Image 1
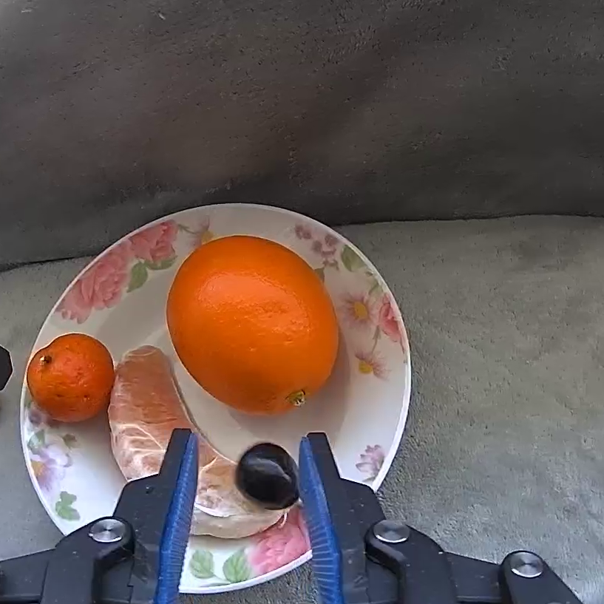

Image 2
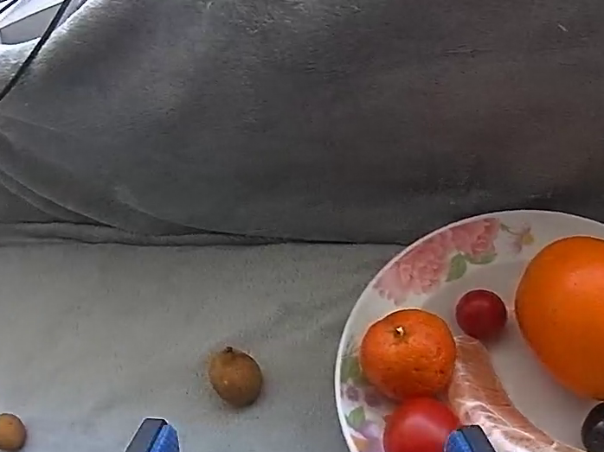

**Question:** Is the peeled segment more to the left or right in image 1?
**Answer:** left

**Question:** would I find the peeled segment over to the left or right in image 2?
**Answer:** right

